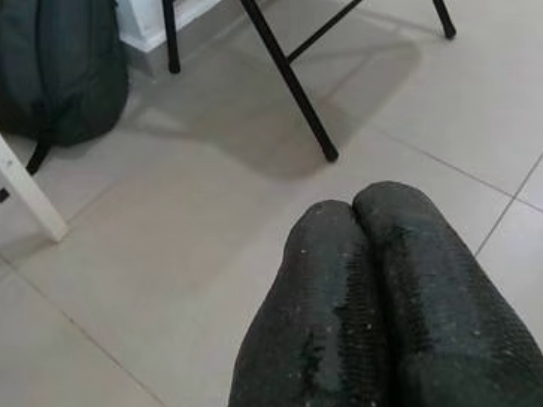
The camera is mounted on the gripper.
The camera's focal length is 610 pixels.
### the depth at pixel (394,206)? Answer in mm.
83 mm.

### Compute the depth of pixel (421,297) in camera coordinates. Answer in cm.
6 cm.

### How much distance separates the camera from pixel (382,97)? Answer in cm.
110 cm.

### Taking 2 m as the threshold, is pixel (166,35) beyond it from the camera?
No.

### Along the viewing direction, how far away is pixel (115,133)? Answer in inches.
44 in.

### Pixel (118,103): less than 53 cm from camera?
No.

